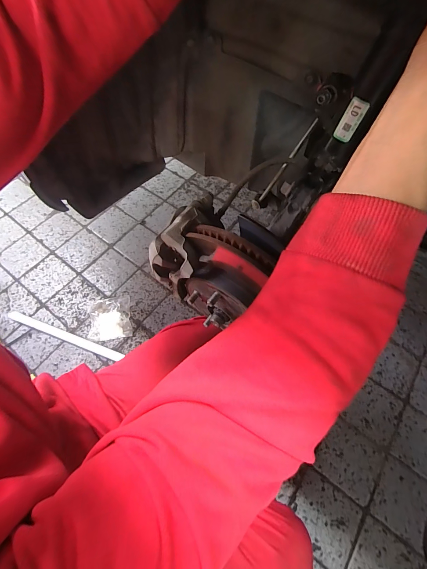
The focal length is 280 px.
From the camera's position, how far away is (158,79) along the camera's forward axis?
1.722ft

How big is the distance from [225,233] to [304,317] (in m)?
0.226

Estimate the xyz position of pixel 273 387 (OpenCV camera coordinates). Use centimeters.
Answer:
(3.9, 6.7, 19.3)

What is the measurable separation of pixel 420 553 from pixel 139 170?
109.9 centimetres

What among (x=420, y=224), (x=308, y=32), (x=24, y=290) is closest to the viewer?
(x=420, y=224)

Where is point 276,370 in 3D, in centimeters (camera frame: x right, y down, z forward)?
(4.2, 5.6, 19.4)

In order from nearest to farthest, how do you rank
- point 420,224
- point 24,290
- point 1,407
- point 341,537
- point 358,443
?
point 420,224 < point 1,407 < point 341,537 < point 358,443 < point 24,290

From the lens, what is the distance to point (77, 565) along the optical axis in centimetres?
13.7

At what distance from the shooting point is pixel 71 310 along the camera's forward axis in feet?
3.017

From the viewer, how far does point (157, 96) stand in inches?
21.80

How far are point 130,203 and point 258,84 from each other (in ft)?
2.618

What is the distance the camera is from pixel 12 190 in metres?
1.105

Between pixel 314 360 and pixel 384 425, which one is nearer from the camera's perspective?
pixel 314 360

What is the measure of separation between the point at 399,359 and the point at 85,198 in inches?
39.41

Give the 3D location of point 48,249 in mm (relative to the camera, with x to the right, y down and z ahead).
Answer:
(-612, -132, 1016)

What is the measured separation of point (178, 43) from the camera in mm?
479

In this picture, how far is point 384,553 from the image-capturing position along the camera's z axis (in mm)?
688

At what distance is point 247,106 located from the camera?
0.554 metres

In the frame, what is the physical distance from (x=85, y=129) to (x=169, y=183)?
2.307 feet

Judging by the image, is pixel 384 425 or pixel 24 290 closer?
pixel 384 425

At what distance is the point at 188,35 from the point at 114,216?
0.752 m

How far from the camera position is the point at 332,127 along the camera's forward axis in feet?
1.164

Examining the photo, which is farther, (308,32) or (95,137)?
(95,137)
